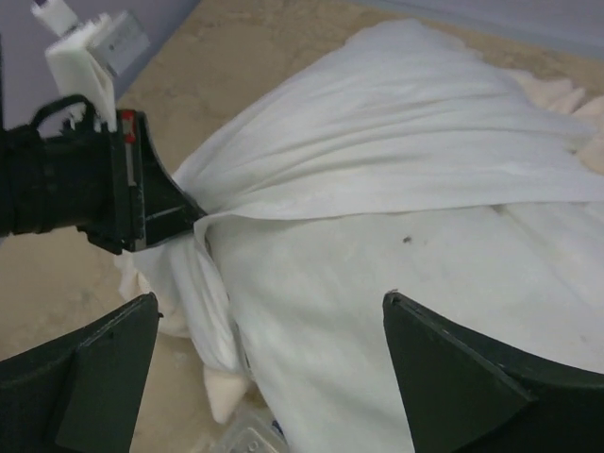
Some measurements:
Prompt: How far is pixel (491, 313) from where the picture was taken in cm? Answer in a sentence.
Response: The estimated depth of pixel (491, 313) from the camera is 22 cm.

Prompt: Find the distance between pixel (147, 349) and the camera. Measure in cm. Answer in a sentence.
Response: The depth of pixel (147, 349) is 13 cm.

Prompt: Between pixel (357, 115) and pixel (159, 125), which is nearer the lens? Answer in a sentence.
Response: When pixel (159, 125) and pixel (357, 115) are compared by distance to the camera, the closer is pixel (357, 115).

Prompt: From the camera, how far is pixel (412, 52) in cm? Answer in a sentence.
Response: The camera is separated from pixel (412, 52) by 34 cm.

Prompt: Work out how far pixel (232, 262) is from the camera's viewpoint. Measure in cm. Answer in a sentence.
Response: The range from the camera to pixel (232, 262) is 31 cm.

